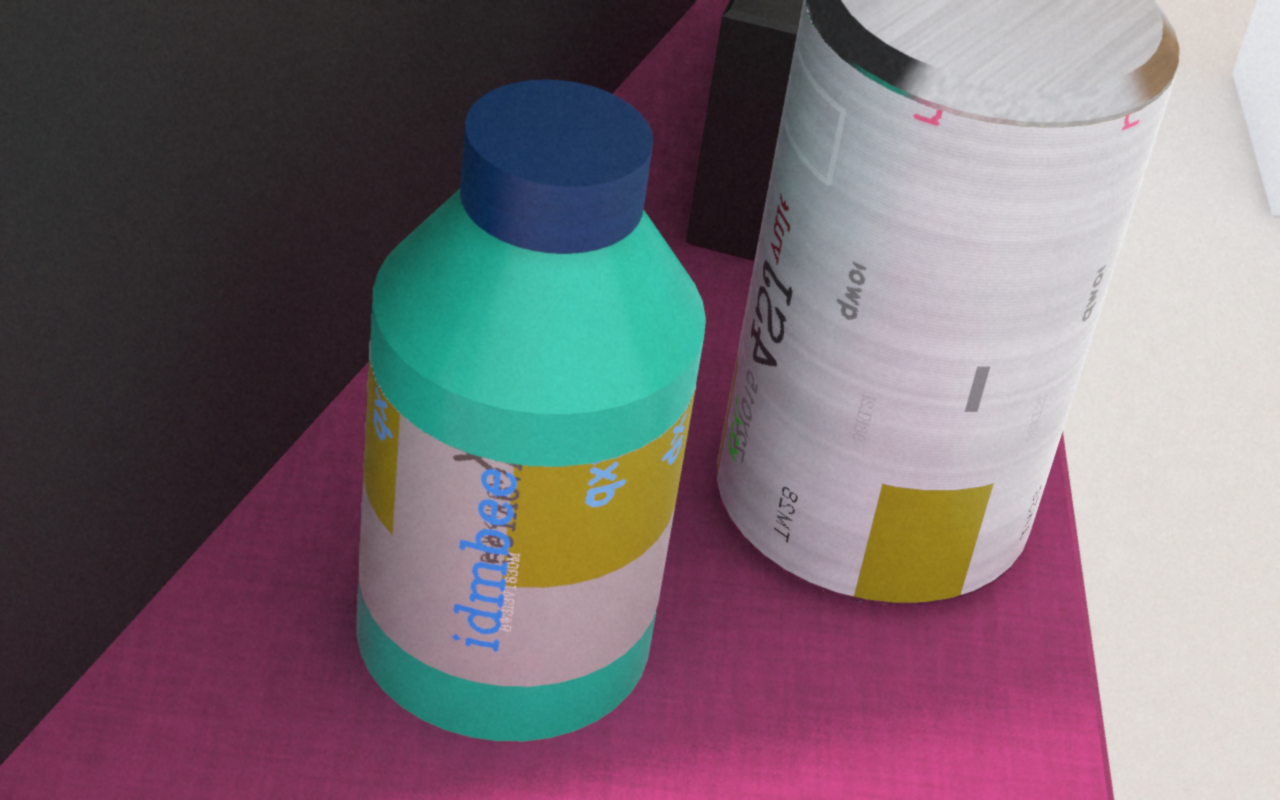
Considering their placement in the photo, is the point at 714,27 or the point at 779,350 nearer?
the point at 779,350

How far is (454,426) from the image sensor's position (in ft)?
1.187

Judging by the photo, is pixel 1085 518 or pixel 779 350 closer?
pixel 779 350

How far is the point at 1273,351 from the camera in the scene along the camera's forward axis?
1969 mm

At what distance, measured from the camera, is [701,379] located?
492mm

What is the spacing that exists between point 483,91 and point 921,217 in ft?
0.464

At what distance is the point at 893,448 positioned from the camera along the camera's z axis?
41.4 centimetres

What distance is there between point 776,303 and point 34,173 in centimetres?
14.3

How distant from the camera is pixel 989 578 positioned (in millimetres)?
446

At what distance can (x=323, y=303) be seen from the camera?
450mm

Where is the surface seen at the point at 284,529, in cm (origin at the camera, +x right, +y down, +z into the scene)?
(-7.0, 2.6, 44.2)

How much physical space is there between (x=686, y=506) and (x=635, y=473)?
0.089 m

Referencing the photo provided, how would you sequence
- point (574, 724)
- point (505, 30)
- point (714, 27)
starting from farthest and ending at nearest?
1. point (714, 27)
2. point (505, 30)
3. point (574, 724)

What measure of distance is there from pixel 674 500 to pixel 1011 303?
69 mm

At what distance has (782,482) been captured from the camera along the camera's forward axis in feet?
1.417

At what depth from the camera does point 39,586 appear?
0.380m

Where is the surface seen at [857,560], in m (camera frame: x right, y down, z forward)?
(0.042, 0.031, 0.433)
